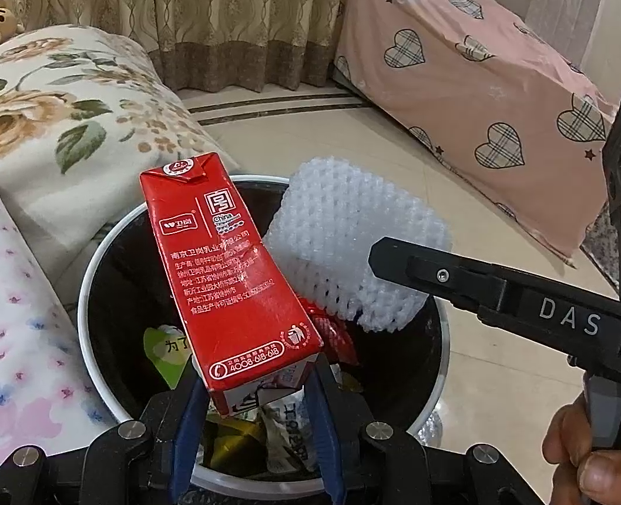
Question: Is the red milk carton at pixel 228,267 less than 60mm from the camera? (Y/N)
Answer: N

Question: How far is the red milk carton at pixel 228,267 away from the trash bin at pixel 90,320? [mm] A rough figure will do. Digits only.
Answer: 96

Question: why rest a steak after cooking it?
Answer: Resting lets the juices settle so less runs out when you cut it.

Question: Measure the spot at 49,170 to the pink heart-print cover at pixel 477,79, straight line. [mm] A rough figure will do. Digits only.
Answer: 1410

Question: I need to know which of the trash bin at pixel 90,320 and the pink heart-print cover at pixel 477,79 is farther from the camera.
Answer: pink heart-print cover

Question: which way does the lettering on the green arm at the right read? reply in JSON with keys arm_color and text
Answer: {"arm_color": "black, not green", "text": "DAS"}

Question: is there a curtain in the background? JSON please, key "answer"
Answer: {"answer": "yes"}

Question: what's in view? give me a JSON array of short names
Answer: ["red drink carton", "round bin with white rim", "white foam netting", "assorted wrappers", "floral fabric", "heart-print fabric", "curtain", "tiled floor", "black gripper", "hand"]

